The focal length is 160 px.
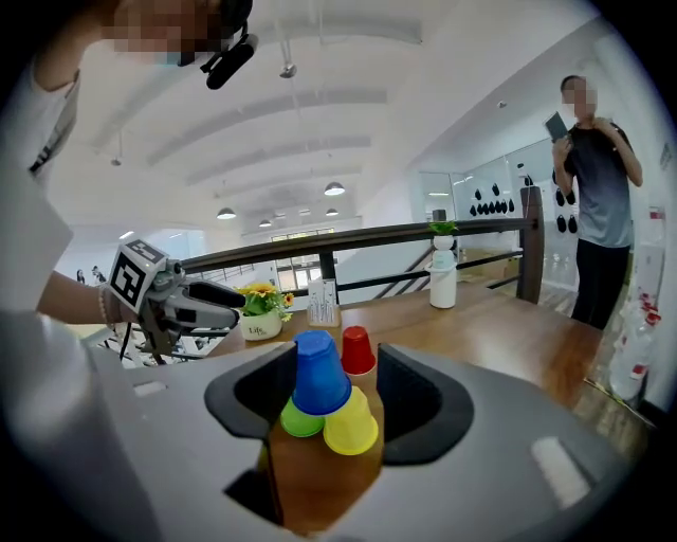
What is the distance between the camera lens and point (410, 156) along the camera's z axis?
7.254 ft

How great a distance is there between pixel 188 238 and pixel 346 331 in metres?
5.418

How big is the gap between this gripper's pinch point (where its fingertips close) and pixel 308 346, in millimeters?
50

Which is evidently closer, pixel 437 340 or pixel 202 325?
pixel 202 325

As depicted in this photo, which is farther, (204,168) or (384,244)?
(204,168)

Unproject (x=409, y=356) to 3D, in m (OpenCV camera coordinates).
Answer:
(0.042, 0.051, 0.079)

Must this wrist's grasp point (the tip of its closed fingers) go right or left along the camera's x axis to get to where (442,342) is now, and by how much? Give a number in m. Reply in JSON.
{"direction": "right", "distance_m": 0.250}

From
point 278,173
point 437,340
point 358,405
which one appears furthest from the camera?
point 278,173

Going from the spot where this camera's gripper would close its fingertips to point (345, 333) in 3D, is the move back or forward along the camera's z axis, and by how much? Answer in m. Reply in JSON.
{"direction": "forward", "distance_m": 0.184}

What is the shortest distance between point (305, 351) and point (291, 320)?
17.24 inches

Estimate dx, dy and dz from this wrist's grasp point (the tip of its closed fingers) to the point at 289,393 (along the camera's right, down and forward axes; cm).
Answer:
(-2.5, 3.5, -1.6)

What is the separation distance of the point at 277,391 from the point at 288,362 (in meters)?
0.019

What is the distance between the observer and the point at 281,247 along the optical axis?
638mm

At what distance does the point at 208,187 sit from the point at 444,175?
6.214m

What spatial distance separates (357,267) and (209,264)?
1.802m

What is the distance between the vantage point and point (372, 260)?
2208 mm

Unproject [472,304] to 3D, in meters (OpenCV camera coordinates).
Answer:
(0.448, 0.126, 0.423)

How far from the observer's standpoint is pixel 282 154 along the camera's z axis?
3.334 m

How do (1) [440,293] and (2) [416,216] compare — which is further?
(2) [416,216]

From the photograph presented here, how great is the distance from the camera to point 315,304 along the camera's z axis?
49.6 centimetres

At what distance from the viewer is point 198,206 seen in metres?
3.694

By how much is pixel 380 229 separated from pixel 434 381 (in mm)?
654

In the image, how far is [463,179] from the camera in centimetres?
299.6

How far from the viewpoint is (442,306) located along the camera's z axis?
44.7 cm

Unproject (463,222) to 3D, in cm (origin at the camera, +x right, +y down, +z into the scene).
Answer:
(64.6, -21.8, 66.6)

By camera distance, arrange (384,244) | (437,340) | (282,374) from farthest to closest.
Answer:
1. (384,244)
2. (437,340)
3. (282,374)

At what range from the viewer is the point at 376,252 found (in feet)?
7.276
